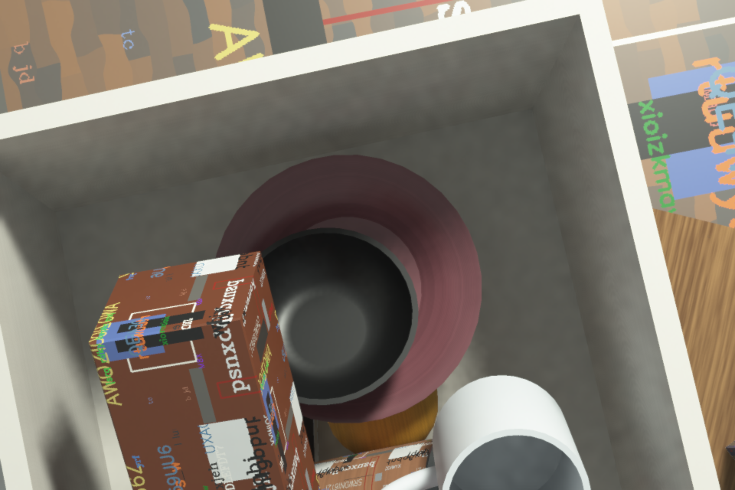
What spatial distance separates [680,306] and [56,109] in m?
0.39

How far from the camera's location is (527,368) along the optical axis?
0.95m

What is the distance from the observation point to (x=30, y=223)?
2.838 ft

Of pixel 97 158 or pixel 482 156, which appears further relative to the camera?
pixel 482 156

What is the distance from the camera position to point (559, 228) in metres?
0.96

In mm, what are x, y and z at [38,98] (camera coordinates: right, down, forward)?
(-189, -84, 969)

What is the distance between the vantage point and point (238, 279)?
739 millimetres

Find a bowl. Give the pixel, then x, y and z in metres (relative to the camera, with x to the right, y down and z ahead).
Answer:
(340,311), at (-0.014, 0.035, 0.877)

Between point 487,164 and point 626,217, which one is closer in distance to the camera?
point 626,217

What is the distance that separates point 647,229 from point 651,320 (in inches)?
1.57

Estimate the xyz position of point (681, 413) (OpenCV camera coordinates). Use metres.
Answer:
(0.136, 0.073, 0.729)

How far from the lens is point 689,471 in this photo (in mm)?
726

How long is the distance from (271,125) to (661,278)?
22.2 cm

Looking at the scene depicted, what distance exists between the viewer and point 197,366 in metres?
0.71

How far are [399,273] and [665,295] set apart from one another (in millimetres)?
169

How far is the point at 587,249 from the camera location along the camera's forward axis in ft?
2.87

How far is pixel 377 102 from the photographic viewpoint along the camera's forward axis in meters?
0.85

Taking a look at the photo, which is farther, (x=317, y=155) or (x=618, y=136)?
(x=317, y=155)
